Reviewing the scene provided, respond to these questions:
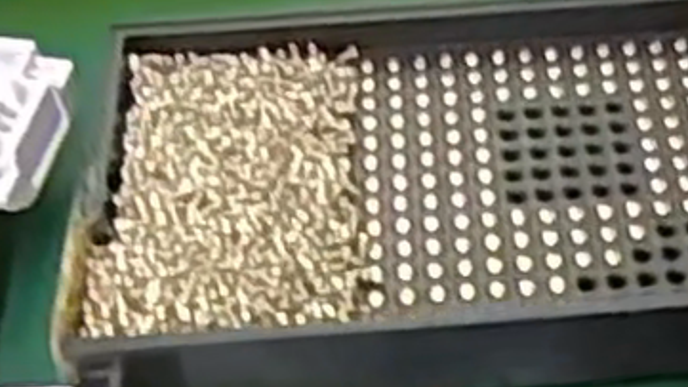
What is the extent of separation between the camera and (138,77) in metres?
0.30

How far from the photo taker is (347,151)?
0.940 ft

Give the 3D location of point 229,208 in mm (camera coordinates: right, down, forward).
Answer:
(-23, 3, 276)

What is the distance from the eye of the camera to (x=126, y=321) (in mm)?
262

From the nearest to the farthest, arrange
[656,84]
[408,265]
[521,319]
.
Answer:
1. [521,319]
2. [408,265]
3. [656,84]

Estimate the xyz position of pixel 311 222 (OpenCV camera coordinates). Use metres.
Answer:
(-0.006, 0.006, 0.272)

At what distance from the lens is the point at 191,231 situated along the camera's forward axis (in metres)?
0.27

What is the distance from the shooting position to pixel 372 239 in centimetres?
27.0

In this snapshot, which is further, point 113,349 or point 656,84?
point 656,84

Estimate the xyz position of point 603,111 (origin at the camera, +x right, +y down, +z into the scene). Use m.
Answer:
(0.056, -0.018, 0.290)

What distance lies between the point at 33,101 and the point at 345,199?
0.07 meters

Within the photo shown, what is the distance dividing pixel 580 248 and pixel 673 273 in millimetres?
19

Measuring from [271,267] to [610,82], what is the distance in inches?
3.47

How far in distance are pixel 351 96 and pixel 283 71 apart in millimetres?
17

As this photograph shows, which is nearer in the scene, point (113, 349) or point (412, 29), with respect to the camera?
point (113, 349)

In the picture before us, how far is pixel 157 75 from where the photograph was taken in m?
0.30

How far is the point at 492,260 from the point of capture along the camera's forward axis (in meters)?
0.27

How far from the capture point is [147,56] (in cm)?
30.5

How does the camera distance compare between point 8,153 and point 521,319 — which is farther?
point 8,153

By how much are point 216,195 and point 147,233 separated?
1.6 centimetres

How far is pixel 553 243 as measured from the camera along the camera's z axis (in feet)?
0.88

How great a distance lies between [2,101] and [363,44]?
0.254 ft

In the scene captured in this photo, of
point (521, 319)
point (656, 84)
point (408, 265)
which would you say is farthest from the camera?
point (656, 84)
